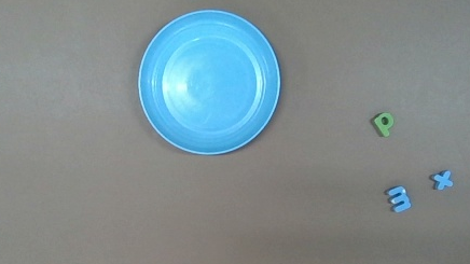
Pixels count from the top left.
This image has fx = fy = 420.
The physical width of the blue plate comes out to 199 mm.
